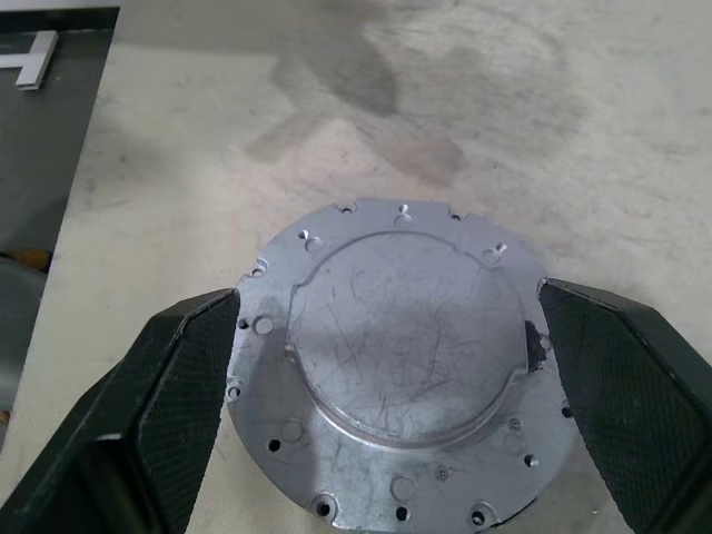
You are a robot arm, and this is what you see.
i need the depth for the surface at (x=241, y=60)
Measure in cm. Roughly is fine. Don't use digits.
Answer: twenty-two centimetres
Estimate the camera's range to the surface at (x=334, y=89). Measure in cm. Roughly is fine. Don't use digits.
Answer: twenty-one centimetres
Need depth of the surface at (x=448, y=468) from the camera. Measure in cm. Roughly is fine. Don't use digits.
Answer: ten centimetres
